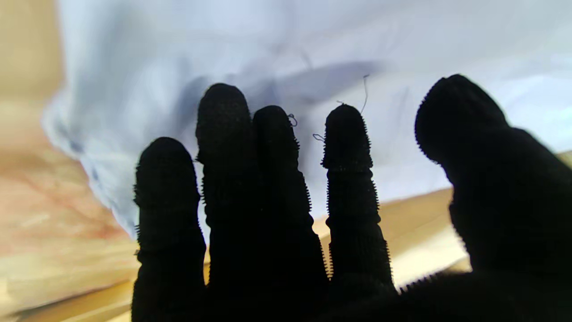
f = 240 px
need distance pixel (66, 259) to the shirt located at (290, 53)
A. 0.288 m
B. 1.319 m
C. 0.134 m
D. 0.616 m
A.
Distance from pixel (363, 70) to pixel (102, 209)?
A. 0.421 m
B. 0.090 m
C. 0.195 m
C.
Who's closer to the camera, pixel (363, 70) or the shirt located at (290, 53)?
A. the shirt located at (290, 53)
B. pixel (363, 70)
A.
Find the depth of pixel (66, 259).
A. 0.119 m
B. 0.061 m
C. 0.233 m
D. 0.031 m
C.
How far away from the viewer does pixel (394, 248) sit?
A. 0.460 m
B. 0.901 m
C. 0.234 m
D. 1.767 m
A.
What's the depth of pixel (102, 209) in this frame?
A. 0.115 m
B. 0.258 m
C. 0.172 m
C.
